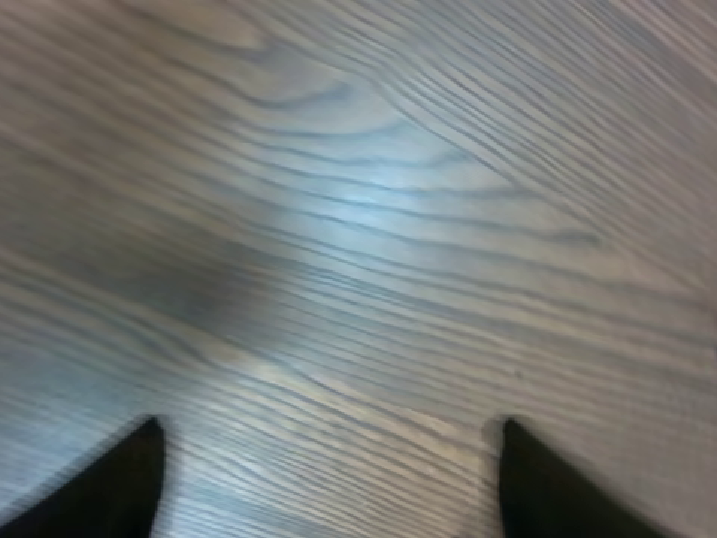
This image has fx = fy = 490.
> closer to camera: the surface at 126,172 or the surface at 202,508?
a. the surface at 202,508 b. the surface at 126,172
b
> Could you tell me how far apart the soft pale sheen @ 366,202 and the surface at 182,462 really are?
a. 0.146 m b. 0.260 m c. 0.081 m d. 0.466 m
a
> i need the depth for the soft pale sheen @ 366,202
a. 0.072 m b. 0.125 m c. 0.215 m
c
> Does the surface at 203,334 fall at a range of less than 0.4 m from the camera?
a. No b. Yes
b
> Is the surface at 182,462 nearer than 0.3 m to the camera or not?
a. Yes b. No
a
> Is the surface at 522,235 nearer than 0.6 m to the camera or not?
a. No b. Yes
b
